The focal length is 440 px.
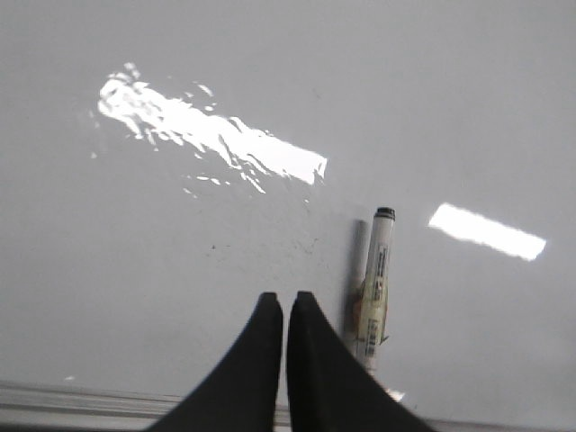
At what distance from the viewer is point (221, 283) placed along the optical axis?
0.27 m

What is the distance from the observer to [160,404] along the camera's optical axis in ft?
0.78

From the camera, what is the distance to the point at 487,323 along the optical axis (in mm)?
396

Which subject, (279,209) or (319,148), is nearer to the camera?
(279,209)

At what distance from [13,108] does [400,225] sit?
27.2 centimetres

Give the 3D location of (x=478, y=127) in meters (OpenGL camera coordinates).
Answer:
(0.183, 0.068, -0.432)

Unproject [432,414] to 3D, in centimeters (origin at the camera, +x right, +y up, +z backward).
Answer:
(11.0, -16.6, -34.3)

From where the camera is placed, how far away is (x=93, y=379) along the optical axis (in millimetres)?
224

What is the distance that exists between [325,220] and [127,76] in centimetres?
15.9

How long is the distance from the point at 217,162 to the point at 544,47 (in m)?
0.45

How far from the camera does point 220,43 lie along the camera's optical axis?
0.961 feet

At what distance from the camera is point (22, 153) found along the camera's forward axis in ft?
0.74

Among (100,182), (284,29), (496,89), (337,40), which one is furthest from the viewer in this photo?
(496,89)

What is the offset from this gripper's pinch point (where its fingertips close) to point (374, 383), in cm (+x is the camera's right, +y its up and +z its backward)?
(1.5, 0.2, 4.2)

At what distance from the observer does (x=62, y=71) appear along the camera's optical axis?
240mm

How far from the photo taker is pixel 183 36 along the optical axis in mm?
280

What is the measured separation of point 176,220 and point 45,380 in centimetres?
10.1

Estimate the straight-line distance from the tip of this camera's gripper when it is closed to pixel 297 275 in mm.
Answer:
184

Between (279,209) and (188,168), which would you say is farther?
(279,209)

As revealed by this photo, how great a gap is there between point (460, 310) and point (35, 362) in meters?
0.32

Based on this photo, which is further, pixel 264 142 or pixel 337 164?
pixel 337 164

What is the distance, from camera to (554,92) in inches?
20.60

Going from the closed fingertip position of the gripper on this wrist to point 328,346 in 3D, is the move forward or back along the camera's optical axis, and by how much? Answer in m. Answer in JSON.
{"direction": "back", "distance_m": 0.030}

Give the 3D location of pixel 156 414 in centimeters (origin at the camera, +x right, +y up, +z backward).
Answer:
(-6.9, -11.3, -23.3)

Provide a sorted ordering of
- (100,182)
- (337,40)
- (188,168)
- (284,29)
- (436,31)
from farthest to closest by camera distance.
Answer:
1. (436,31)
2. (337,40)
3. (284,29)
4. (188,168)
5. (100,182)

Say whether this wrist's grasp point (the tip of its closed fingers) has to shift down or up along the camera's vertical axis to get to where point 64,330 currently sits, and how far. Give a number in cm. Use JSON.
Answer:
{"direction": "down", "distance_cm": 3.3}

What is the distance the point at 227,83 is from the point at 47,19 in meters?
0.10
